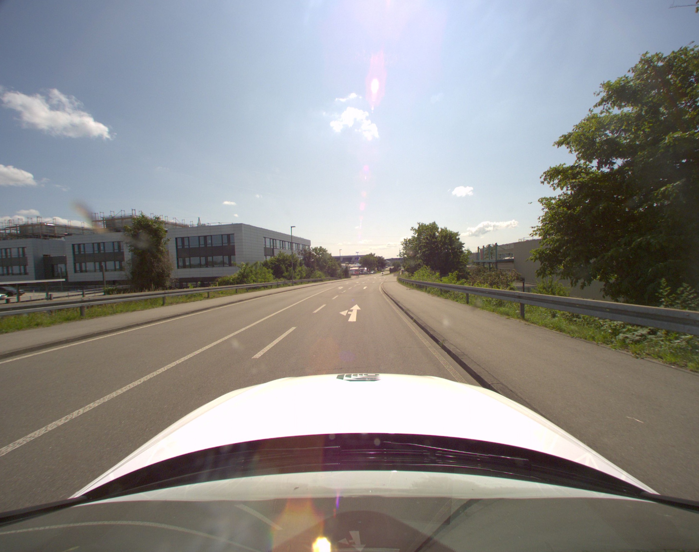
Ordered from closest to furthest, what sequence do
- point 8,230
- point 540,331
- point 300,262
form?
1. point 540,331
2. point 300,262
3. point 8,230

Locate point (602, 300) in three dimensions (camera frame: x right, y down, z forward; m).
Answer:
(4.52, 0.47, 4.78)

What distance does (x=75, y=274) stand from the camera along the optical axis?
6086 cm

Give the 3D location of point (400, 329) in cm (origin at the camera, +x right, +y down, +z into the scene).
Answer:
(126, 147, 713)

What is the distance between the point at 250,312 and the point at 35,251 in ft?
295

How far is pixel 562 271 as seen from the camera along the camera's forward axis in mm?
8621

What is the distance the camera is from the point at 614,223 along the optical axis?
22.8ft

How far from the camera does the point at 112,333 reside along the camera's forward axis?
7.28m

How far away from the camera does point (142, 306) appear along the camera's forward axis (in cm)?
1253

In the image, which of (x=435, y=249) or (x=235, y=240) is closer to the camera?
(x=435, y=249)

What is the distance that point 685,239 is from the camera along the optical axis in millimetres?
5084

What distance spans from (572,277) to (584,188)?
2.50 meters

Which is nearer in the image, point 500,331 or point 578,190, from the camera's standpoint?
point 500,331

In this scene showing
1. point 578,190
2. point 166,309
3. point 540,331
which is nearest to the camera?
point 540,331

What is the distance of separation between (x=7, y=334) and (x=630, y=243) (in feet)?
49.1

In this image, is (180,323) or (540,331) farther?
(180,323)

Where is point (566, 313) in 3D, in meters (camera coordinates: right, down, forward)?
(5.56, 1.02, 6.87)

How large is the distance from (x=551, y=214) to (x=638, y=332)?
13.7 ft

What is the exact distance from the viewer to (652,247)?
21.1 feet

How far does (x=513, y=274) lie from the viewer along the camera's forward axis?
2309 centimetres

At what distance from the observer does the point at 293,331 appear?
23.2 ft

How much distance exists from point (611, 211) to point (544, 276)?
9.81 ft

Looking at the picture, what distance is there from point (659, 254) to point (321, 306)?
1086 centimetres
